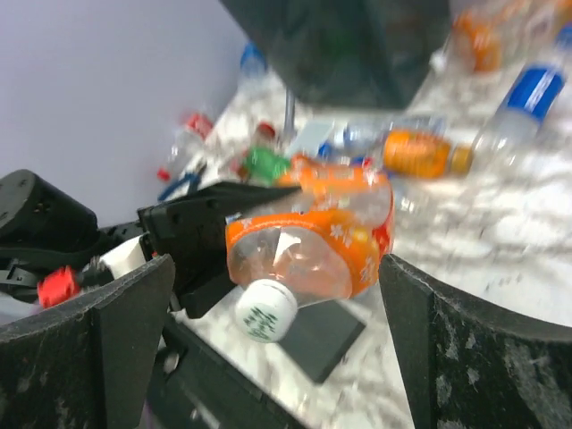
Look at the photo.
Camera distance of pixel (476, 336)? [centimetres] Answer in a sentence. Answer: From where the picture was taken, pixel (476, 336) is about 7.1 centimeters away.
Depth of pixel (369, 49) from the viewer? [centimetres] Answer in a sentence. Answer: In camera coordinates, pixel (369, 49) has a depth of 49.9 centimeters.
How far into the scene is pixel (48, 38), counting from the camera? [centimetres] Answer in a sentence. Answer: The distance between the lens and pixel (48, 38) is 64.8 centimeters.
dist pixel (26, 149) to pixel (369, 49)? [centimetres] Answer in a sentence. Answer: The real-world distance between pixel (26, 149) and pixel (369, 49) is approximately 65.3 centimeters.
Tell me how far into the scene pixel (368, 356) sits, measured from the camera. [centimetres] Answer in a sentence. Answer: Pixel (368, 356) lies at roughly 44.0 centimeters from the camera.
Depth to pixel (55, 79), please. [centimetres] Answer in a sentence. Answer: From the viewpoint of this photo, pixel (55, 79) is 67.1 centimeters away.
